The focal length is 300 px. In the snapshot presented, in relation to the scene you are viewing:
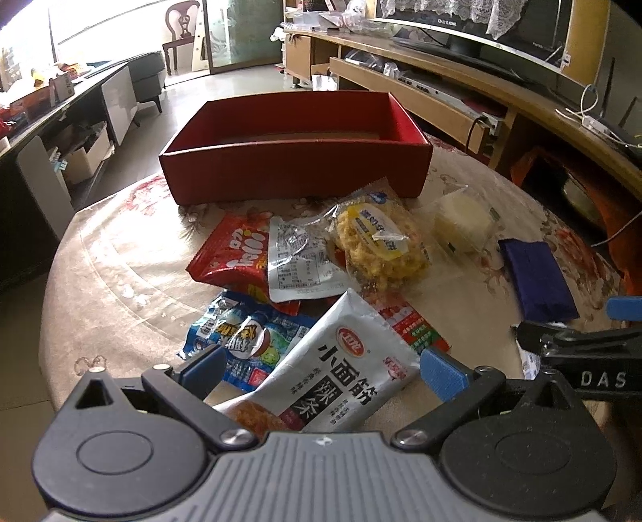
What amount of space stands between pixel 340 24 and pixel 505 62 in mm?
709

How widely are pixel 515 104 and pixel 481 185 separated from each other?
179 mm

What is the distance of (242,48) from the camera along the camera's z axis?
6.619ft

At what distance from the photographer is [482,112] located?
426 millimetres

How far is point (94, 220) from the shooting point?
29.3cm

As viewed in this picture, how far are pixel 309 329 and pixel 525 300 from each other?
197 mm

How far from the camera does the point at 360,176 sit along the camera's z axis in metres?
0.291

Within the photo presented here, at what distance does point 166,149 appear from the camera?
0.261 m

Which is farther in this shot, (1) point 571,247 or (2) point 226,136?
(2) point 226,136

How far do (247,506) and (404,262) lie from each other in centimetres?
20.0

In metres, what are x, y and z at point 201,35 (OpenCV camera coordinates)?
(-1.151, -2.300, 1.932)

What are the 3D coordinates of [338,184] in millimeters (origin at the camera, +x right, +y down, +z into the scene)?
(16, -98, 298)

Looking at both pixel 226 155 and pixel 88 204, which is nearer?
pixel 226 155

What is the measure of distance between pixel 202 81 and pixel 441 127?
2.211m

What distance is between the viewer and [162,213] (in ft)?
0.978

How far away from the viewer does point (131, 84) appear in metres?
1.041

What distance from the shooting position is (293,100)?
1.226 ft

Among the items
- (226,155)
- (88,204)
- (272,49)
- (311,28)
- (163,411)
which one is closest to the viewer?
(163,411)

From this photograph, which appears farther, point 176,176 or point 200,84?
point 200,84

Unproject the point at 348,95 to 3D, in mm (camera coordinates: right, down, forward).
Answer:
(36, -265, 373)

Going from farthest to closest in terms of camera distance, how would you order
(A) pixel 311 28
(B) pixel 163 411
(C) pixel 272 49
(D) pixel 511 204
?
1. (C) pixel 272 49
2. (A) pixel 311 28
3. (D) pixel 511 204
4. (B) pixel 163 411

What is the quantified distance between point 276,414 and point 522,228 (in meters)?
0.331

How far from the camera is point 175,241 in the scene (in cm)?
27.1
